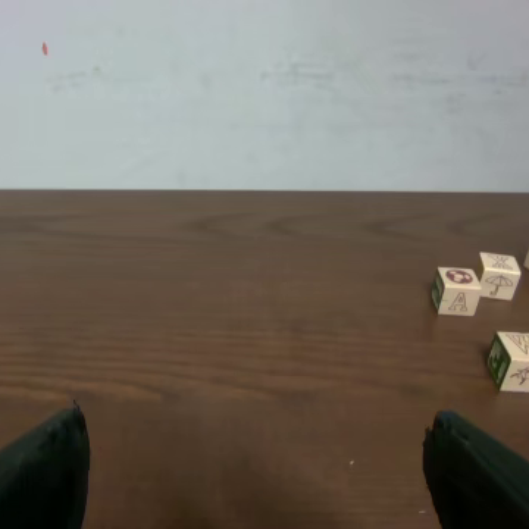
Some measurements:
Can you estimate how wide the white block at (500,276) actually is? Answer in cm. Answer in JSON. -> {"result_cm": 3.1}
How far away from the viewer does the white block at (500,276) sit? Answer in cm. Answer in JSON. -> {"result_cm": 41.2}
